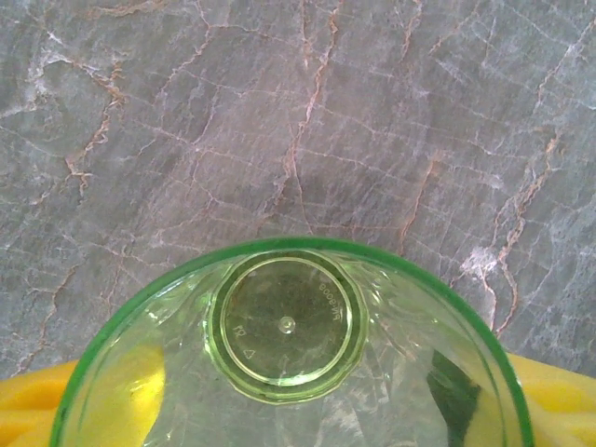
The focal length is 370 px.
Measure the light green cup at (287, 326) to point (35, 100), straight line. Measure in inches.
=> ~4.6in
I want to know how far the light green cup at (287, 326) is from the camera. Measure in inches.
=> ~5.1in
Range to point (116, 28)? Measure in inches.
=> ~4.9in
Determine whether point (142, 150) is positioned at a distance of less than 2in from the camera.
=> no
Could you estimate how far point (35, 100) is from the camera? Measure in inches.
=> ~4.9in
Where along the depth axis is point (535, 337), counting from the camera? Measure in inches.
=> ~5.4in
